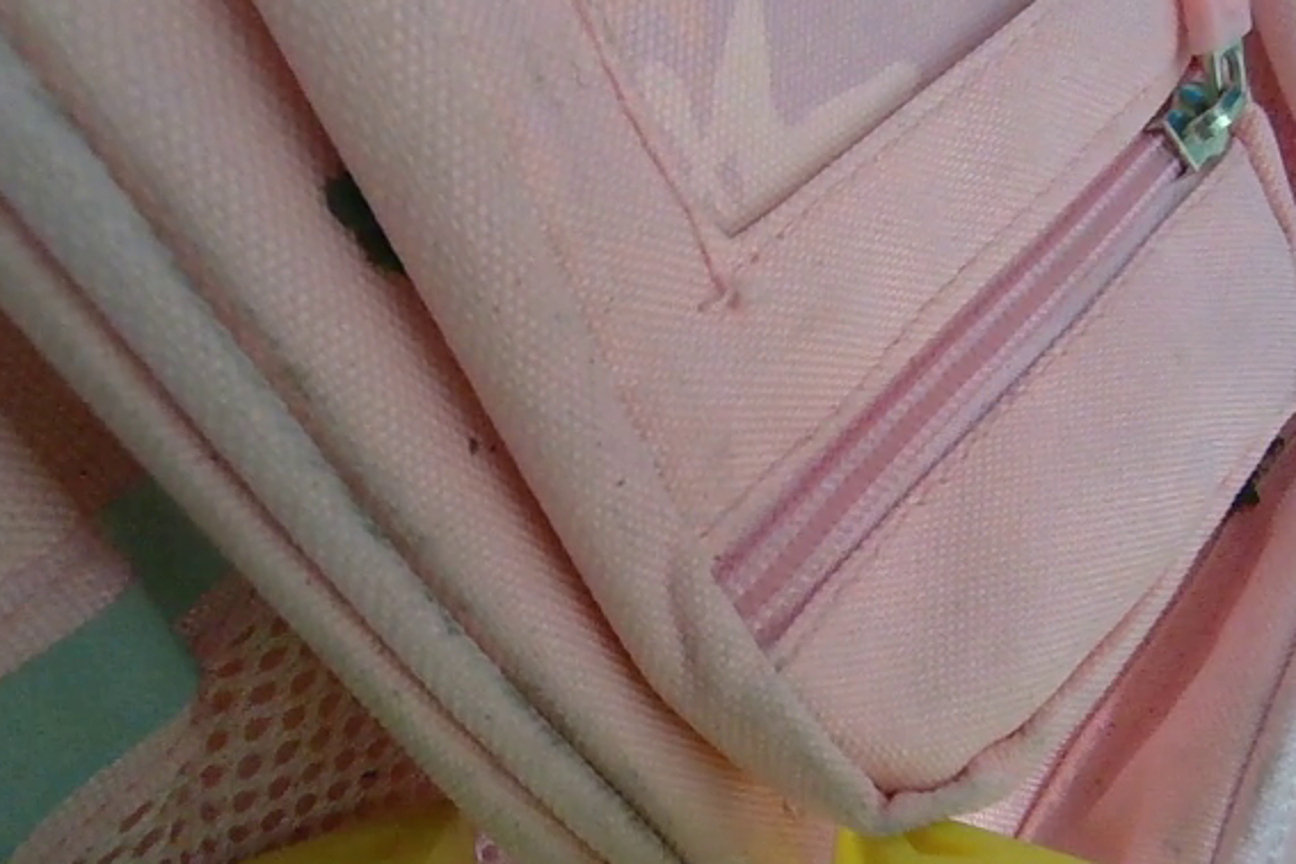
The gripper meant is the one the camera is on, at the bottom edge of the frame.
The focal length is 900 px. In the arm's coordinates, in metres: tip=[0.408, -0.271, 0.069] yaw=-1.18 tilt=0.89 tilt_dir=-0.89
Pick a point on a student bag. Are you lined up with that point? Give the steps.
Student bag: at (984, 558)
Going straight down, the gripper lands at: (653, 845)
Offset right in the image ≈ 0.024 m
Offset up in the image ≈ 0.030 m
Image right, in the arm's axes = (cos(yaw), sin(yaw)) = (cos(-1.18), sin(-1.18)) = (0.381, -0.925)
Image up, in the arm's axes = (-sin(yaw), cos(yaw)) = (0.925, 0.381)
Move = offset right × image right + offset up × image up = 0.024 × (0.381, -0.925) + 0.030 × (0.925, 0.381) = (0.037, -0.011) m
Target = tip + move = (0.408, -0.271) + (0.037, -0.011) = (0.445, -0.282) m
Length of the move = √(0.037² + (-0.011)²) = 0.039 m
Lined up (within 0.02 m)? 0.039 ≥ 0.02, so no
